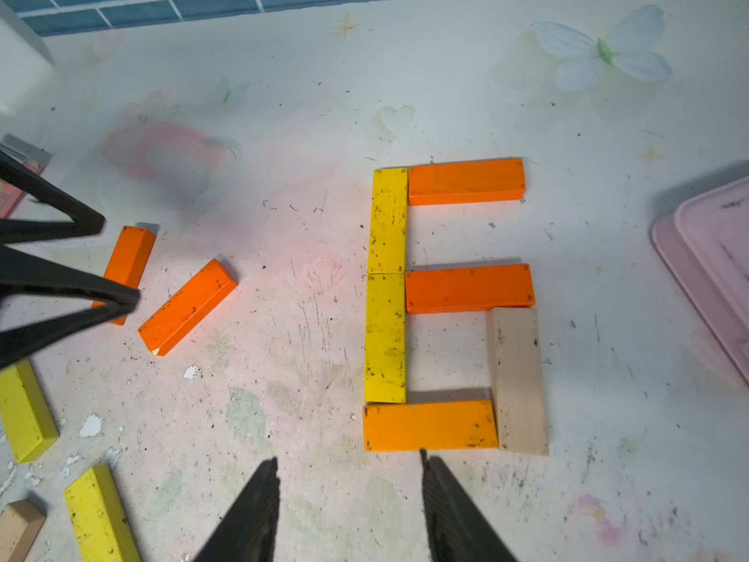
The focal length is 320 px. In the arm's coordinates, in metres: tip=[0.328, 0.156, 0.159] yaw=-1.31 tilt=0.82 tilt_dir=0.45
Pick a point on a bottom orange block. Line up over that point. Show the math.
Bottom orange block: at (429, 427)
Where the gripper would land: (382, 437)
Error right in the picture ≈ 0.032 m
Error up in the picture ≈ 0.006 m
Picture right, in the arm's axes = (cos(yaw), sin(yaw)) = (cos(-1.31), sin(-1.31)) = (0.258, -0.966)
Picture up, in the arm's axes = (-sin(yaw), cos(yaw)) = (0.966, 0.258)
Move = error right × picture right + error up × picture up = 0.032 × (0.258, -0.966) + 0.006 × (0.966, 0.258) = (0.014, -0.029) m
New position = tip + move = (0.328, 0.156) + (0.014, -0.029) = (0.342, 0.127) m
Length of the move = √(0.014² + (-0.029)²) = 0.032 m
Already lined up (within 0.02 m)? 0.032 ≥ 0.02, so no
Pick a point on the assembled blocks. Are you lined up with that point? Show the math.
Assembled blocks: at (386, 292)
Where the gripper would land: (382, 437)
Error right in the picture ≈ 0.007 m
Error up in the picture ≈ 0.096 m
Picture right, in the arm's axes = (cos(yaw), sin(yaw)) = (cos(-1.31), sin(-1.31)) = (0.258, -0.966)
Picture up, in the arm's axes = (-sin(yaw), cos(yaw)) = (0.966, 0.258)
Move = error right × picture right + error up × picture up = 0.007 × (0.258, -0.966) + 0.096 × (0.966, 0.258) = (0.095, 0.018) m
New position = tip + move = (0.328, 0.156) + (0.095, 0.018) = (0.423, 0.174) m
Length of the move = √(0.095² + 0.018²) = 0.097 m
Lined up (within 0.02 m)? 0.097 ≥ 0.02, so no
